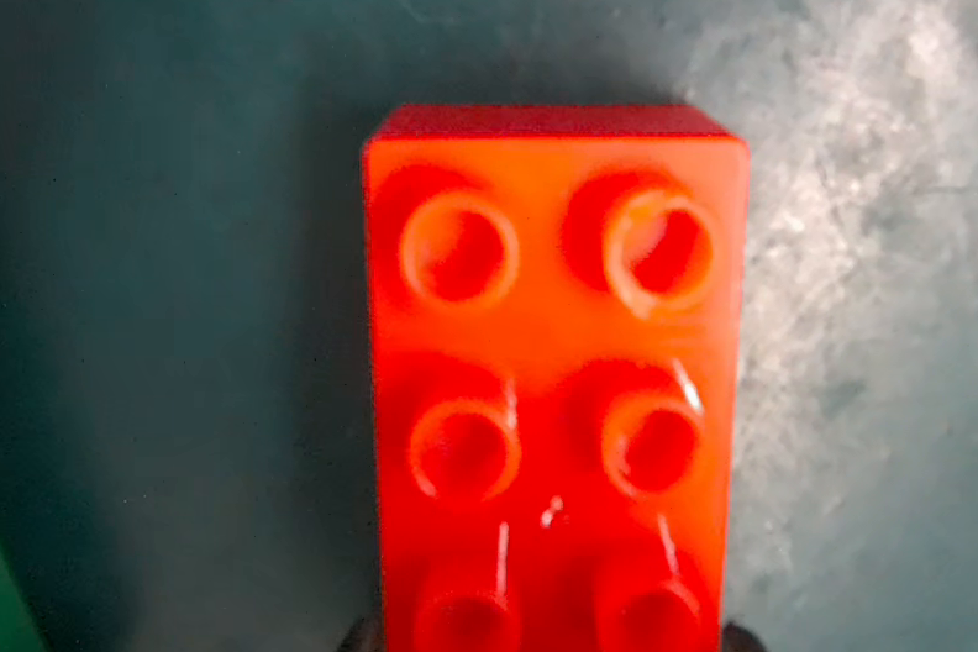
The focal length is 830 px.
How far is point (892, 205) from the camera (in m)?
0.091
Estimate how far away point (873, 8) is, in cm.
8.6
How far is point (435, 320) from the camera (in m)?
0.072
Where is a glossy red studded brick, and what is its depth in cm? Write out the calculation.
Pixel: (548, 221)
Edges: (379, 471), (727, 471)
Apparent span = 727 - 379 = 348 px
Real span ~ 3.2 cm
Depth = focal length * real span / apparent span = 830 * 3.2 / 348 = 7.6 cm
